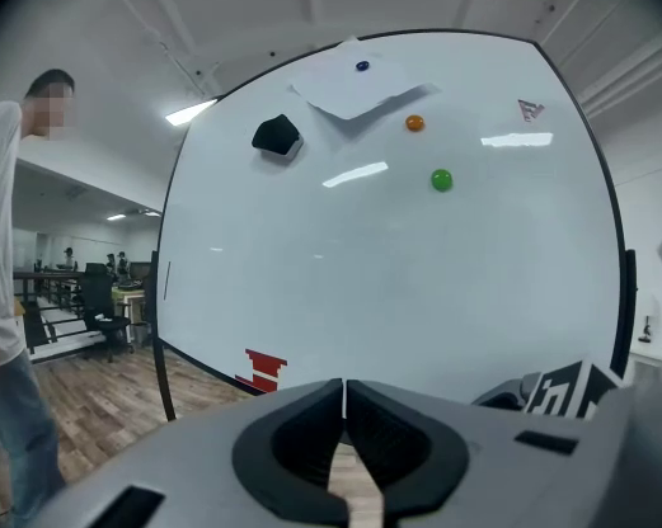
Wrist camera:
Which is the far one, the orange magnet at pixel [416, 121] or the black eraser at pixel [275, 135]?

the black eraser

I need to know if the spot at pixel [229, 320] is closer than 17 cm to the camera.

nope

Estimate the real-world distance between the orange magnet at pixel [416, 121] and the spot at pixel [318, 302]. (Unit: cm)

35.5 cm

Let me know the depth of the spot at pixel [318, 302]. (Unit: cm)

31.6 cm

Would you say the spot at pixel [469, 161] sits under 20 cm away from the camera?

nope

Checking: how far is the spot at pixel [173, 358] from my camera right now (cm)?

199.5 cm

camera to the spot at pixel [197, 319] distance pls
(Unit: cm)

45.6 cm

